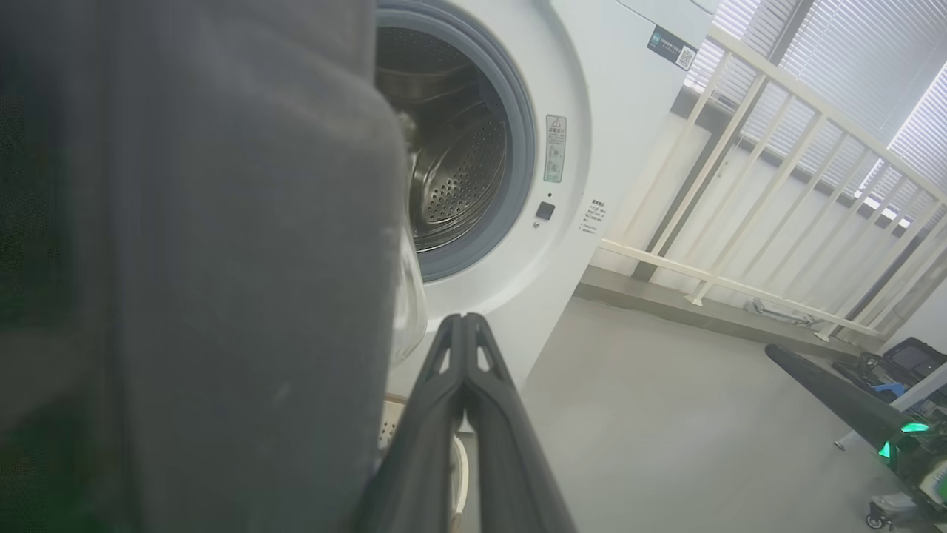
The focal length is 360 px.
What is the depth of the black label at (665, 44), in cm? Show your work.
Physical span ~ 5.1 cm
Endpoints: (651, 36), (692, 61)
Span in pixels = sqrt((692 - 651)**2 + (61 - 36)**2) = 48 px
Distance = focal length * physical span / span in pixels = 360 * 5.1 / 48 = 38.2 cm
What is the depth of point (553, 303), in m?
0.54
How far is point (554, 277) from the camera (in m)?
0.52
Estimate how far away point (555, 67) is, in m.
0.39
